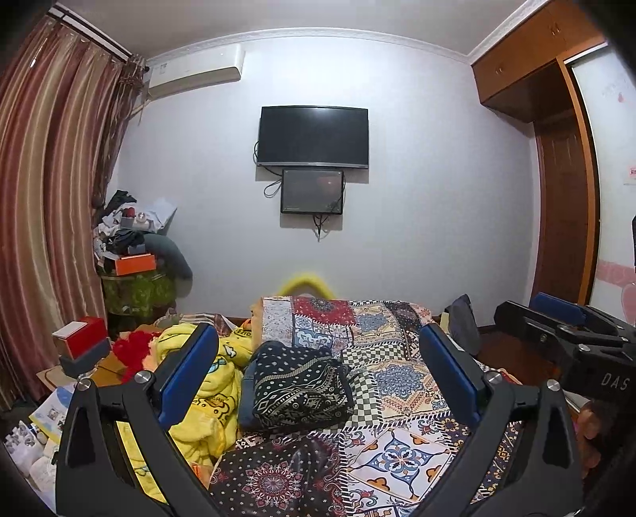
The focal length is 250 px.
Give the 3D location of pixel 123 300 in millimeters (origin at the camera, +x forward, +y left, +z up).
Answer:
(1161, 1232, -282)

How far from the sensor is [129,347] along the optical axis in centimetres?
48.8

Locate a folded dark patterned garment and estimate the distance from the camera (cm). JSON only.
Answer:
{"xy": [296, 388], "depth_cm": 41.7}

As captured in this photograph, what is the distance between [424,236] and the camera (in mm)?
1627

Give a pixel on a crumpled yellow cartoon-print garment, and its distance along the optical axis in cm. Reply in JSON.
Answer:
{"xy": [207, 402], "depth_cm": 42.5}

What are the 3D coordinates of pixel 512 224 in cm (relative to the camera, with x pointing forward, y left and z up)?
(162.6, -169.6, 27.1)

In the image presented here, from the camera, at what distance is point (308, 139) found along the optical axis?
144.9 cm

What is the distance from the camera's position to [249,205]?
5.144 feet

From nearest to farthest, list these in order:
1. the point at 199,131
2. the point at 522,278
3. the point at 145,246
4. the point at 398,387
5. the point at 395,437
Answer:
1. the point at 395,437
2. the point at 398,387
3. the point at 145,246
4. the point at 199,131
5. the point at 522,278

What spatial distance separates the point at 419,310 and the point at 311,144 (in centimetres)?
117.1

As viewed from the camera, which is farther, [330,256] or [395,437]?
[330,256]

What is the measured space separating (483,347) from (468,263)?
702 millimetres

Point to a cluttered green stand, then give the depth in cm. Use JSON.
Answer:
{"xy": [135, 286], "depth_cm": 115.9}

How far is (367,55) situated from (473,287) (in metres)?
2.054

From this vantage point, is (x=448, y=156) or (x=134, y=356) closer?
(x=134, y=356)

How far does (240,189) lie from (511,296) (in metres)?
2.475

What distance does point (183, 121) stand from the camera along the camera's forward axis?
1443 millimetres

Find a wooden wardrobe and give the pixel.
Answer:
(557, 179)

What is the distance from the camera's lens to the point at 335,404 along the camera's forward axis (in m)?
0.387

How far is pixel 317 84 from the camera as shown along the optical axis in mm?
1441

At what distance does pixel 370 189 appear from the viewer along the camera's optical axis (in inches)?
61.84
